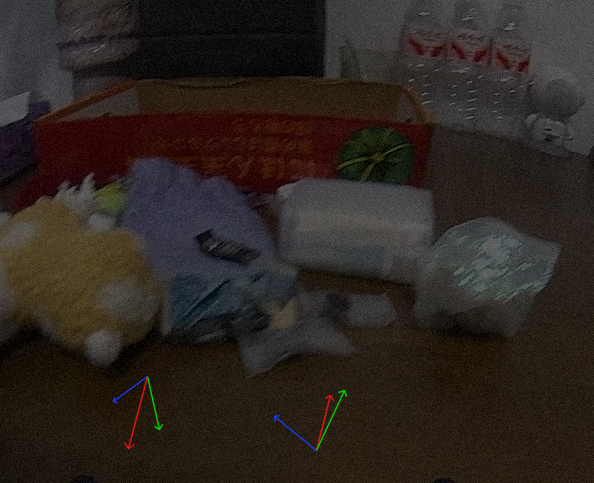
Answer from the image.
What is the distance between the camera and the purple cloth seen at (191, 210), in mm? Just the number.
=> 332
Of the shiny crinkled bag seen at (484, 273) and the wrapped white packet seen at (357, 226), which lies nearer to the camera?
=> shiny crinkled bag
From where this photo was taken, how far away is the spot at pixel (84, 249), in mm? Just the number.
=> 207
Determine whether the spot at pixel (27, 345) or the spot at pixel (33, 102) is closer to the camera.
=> spot at pixel (27, 345)
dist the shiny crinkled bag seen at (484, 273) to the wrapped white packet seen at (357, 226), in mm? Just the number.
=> 81
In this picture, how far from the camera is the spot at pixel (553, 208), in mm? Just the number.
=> 438
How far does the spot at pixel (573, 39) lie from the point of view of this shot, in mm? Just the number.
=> 654
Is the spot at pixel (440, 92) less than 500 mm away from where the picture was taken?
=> no
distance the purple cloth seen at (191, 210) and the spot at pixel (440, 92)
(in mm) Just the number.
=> 509
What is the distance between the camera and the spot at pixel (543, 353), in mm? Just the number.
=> 231
